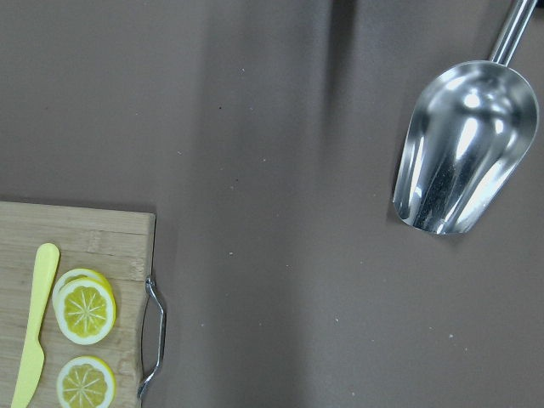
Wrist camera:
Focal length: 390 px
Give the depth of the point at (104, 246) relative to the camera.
14.9 inches
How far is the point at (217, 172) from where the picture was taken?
15.2 inches
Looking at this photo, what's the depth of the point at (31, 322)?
14.8 inches
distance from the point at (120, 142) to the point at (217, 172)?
4.1 inches
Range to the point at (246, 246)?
15.0 inches
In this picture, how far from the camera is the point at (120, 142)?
15.7 inches
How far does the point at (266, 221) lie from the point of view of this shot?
14.9 inches
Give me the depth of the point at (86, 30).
15.9 inches
